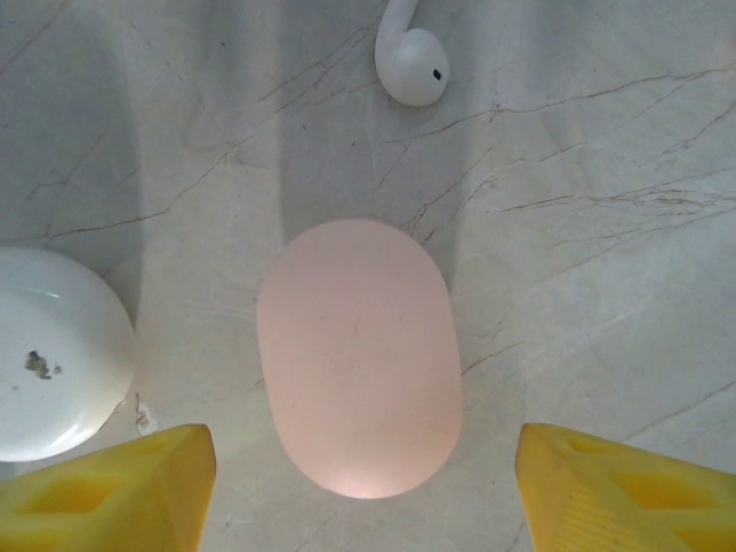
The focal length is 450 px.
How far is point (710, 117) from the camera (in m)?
0.108
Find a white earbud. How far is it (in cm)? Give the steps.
Location: (411, 58)
Edges: (376, 70), (436, 38)
Size in the image = √((436 − 376)² + (70 − 38)²) = 68 px
Real size ≈ 1.5 cm
Depth = focal length × real size / size in the image = 450 × 1.5 / 68 = 9.9 cm
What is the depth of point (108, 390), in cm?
10.1
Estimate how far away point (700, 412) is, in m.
0.117
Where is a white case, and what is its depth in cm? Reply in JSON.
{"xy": [52, 351], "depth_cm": 9.5}
